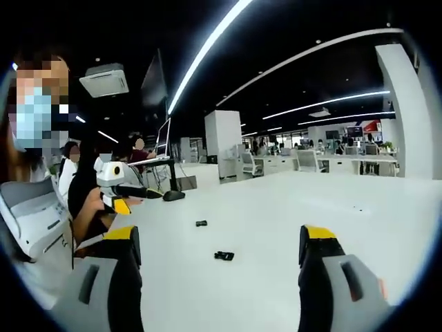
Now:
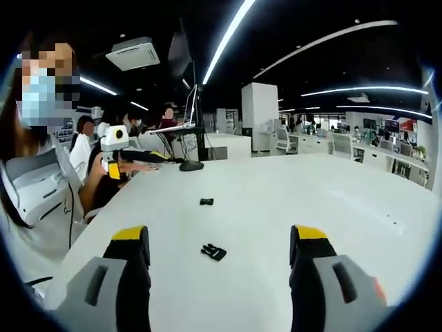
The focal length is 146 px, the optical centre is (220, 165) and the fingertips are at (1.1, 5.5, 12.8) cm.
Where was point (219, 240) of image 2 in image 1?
[224, 248]
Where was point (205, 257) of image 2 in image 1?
[218, 261]
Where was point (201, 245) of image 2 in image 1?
[212, 253]
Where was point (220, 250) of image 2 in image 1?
[229, 253]
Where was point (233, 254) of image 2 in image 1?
[240, 256]
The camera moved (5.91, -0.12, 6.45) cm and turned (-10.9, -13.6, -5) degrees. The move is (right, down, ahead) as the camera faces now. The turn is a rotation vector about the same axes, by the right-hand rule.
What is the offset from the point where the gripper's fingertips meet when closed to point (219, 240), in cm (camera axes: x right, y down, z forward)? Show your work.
Match in image 1: (224, 248)
Lens distortion: large, but it mostly cancels out here
With the camera's turn undone = (224, 248) rotated by (10.9, 13.6, 5) degrees = (252, 218)
Parallax in x = 252 - 219 = 33 px
Pixels from centre = 252 - 220 = 32 px
Depth = (focal length * move right - pixels from centre * move ahead) / parallax = (146 * 5.91 - 32 * 6.45) / 33 = (862.86 - 206.4) / 33 = 656.46 / 33 = 19.9 cm
Right of the camera ~ -0.2 cm
Down from the camera ~ 11.2 cm
Offset = (right, down, depth) - fingertips = (-0.2, 11.2, 19.9) - (1.1, 5.5, 12.8) = (-1.3, 5.7, 7.1) cm
Would the fingertips close on that exact spot? no
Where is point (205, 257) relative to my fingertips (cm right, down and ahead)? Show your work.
Match in image 1: (218, 261)
Lens distortion: large, but it mostly cancels out here
With the camera's turn undone = (218, 261) rotated by (10.9, 13.6, 5) degrees = (245, 227)
Parallax in x = 245 - 205 = 40 px
Pixels from centre = 245 - 220 = 25 px
Depth = (focal length * move right - pixels from centre * move ahead) / parallax = (146 * 5.91 - 25 * 6.45) / 40 = (862.86 - 161.25) / 40 = 701.61 / 40 = 17.5 cm
Right of the camera ~ -2.2 cm
Down from the camera ~ 12.9 cm
Offset = (right, down, depth) - fingertips = (-2.2, 12.9, 17.5) - (1.1, 5.5, 12.8) = (-3.3, 7.4, 4.7) cm
Would the fingertips close on that exact spot? no
